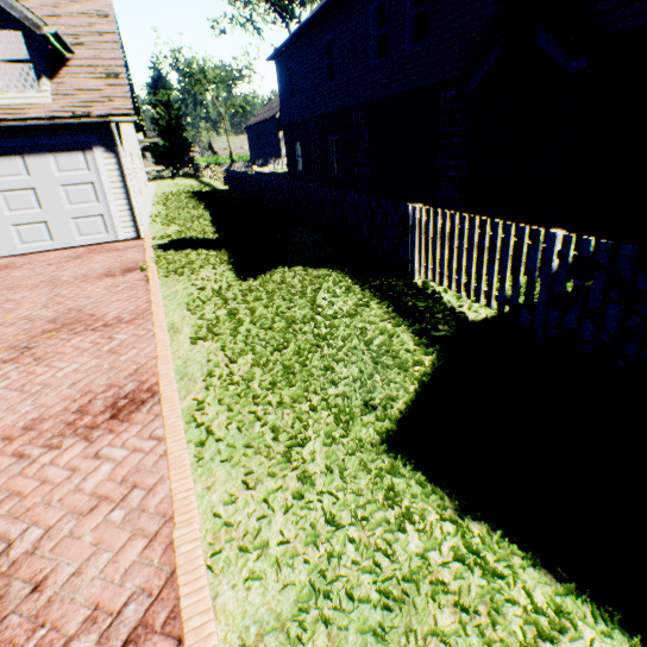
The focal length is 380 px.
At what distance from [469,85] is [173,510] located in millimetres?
8790

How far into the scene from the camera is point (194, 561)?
2821 millimetres

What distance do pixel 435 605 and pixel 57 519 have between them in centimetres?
298

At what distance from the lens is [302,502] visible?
3310 mm

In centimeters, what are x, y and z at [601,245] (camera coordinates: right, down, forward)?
(276, -78, 368)

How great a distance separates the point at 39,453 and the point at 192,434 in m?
1.45

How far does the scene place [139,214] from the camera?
463 inches

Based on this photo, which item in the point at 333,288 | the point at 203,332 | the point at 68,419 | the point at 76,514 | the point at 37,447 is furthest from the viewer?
the point at 333,288

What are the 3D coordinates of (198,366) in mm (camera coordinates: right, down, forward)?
(-1641, 555, 5073)

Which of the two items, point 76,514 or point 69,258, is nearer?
point 76,514

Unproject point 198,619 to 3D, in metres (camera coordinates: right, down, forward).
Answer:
(-0.78, 1.85, 2.53)

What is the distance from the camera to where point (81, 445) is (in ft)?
13.0

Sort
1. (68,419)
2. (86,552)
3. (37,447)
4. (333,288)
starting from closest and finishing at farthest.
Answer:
1. (86,552)
2. (37,447)
3. (68,419)
4. (333,288)

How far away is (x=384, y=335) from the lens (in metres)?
5.28

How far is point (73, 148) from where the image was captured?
34.6 feet

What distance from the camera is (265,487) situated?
137 inches

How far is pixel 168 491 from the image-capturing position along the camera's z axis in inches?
134

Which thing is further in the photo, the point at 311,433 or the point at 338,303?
the point at 338,303

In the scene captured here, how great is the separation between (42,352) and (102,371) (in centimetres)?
134

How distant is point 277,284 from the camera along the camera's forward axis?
7154 mm

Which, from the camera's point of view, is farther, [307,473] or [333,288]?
[333,288]

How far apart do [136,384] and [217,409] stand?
4.08ft

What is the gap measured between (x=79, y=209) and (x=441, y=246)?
35.1ft
